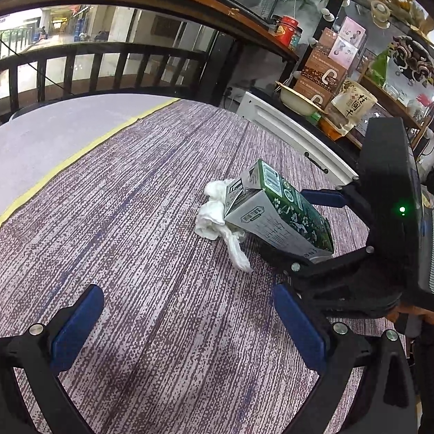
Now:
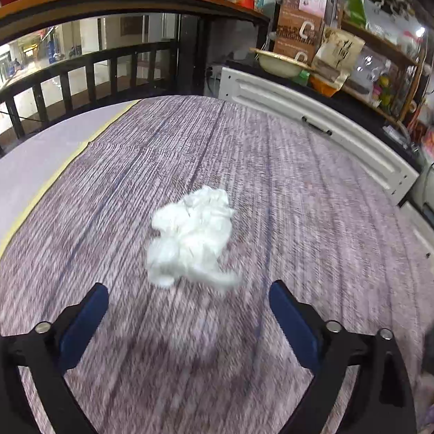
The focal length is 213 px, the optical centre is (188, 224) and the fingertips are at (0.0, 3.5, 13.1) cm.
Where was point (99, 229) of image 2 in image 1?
[153, 185]
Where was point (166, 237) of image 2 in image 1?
[216, 200]
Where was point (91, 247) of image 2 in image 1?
[146, 197]
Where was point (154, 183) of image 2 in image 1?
[198, 166]
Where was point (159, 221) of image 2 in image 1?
[211, 189]
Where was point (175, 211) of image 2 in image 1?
[222, 185]
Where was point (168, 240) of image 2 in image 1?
[219, 203]
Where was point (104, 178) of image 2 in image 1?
[155, 150]
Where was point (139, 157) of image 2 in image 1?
[184, 143]
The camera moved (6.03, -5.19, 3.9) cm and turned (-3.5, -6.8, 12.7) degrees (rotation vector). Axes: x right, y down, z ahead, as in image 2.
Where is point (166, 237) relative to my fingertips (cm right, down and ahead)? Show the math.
Same point in image 1: (216, 200)
Lens distortion: small
With the camera's turn undone = (216, 200) rotated by (3.5, 6.8, -12.7) degrees = (235, 178)
Parallax in x = 235 - 166 = 69 px
Pixels from centre = 235 - 188 = 47 px
Depth = (focal length · move right - pixels from centre · move ahead) / parallax = (213 · 6.03 - 47 · 3.9) / 69 = (1284.39 - 183.3) / 69 = 1101.09 / 69 = 16.0 cm
Right of the camera = (x - centre x) · depth / focal length = (166 - 188) · 16.0 / 213 = -1.7 cm
Down from the camera = (y - centre y) · depth / focal length = (237 - 224) · 16.0 / 213 = 1.0 cm
Offset = (right, down, depth) - fingertips = (-1.7, 1.0, 16.0) - (0.0, 3.5, 13.1) = (-1.7, -2.5, 2.9) cm
If I closed now, would that point be between the fingertips? no
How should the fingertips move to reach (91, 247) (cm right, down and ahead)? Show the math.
Same point in image 1: (146, 197)
Lens distortion: too large to triangulate
Depth ≈ 17.0 cm
Right of the camera ≈ -8.4 cm
Down from the camera ≈ 2.0 cm
Offset = (right, down, depth) - fingertips = (-8.4, 2.0, 17.0) - (0.0, 3.5, 13.1) = (-8.4, -1.5, 3.9) cm
If I closed now, would that point be between the fingertips? no
